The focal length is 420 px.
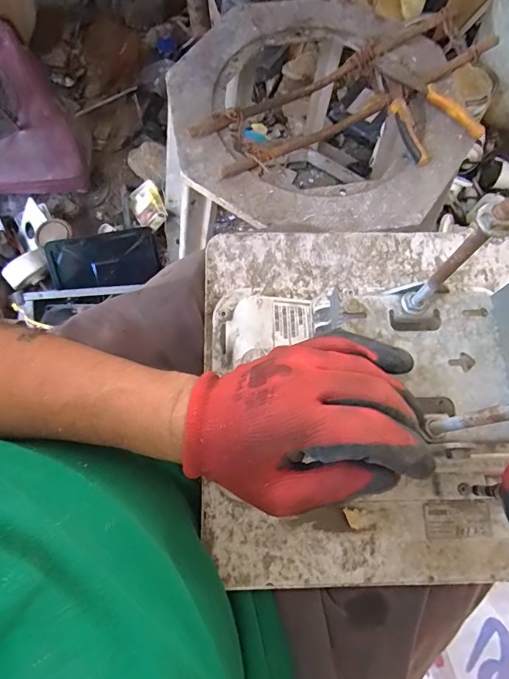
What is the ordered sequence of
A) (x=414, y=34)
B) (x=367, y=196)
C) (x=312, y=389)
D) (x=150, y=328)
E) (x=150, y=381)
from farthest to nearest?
(x=414, y=34)
(x=367, y=196)
(x=150, y=328)
(x=150, y=381)
(x=312, y=389)

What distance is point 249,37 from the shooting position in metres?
0.595

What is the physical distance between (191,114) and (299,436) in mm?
488

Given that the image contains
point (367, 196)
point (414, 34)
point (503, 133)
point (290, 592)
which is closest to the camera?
point (290, 592)

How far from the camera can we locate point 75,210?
2.983ft

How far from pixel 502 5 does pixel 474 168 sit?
28.2 centimetres

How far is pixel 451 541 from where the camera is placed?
32.8 cm

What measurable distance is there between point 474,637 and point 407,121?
617 millimetres

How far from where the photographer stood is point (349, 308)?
0.291 metres

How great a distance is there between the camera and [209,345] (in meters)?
0.369

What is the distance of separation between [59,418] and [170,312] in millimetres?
148

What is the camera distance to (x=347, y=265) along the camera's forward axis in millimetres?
398

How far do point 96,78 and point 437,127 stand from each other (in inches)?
36.06

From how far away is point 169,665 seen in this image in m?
0.213

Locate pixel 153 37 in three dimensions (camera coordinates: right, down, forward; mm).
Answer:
(-253, -761, 1040)

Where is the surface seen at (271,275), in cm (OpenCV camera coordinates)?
(1.6, -6.1, 39.2)

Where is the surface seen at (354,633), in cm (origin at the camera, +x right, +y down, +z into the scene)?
(7.4, 21.7, 30.9)

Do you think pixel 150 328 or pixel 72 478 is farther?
pixel 150 328

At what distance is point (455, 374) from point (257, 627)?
23.6 cm

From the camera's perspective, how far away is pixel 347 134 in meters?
0.970

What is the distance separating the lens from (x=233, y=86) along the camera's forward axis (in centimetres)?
70.0

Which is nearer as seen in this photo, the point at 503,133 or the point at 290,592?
the point at 290,592

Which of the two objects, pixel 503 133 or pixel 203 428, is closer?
pixel 203 428
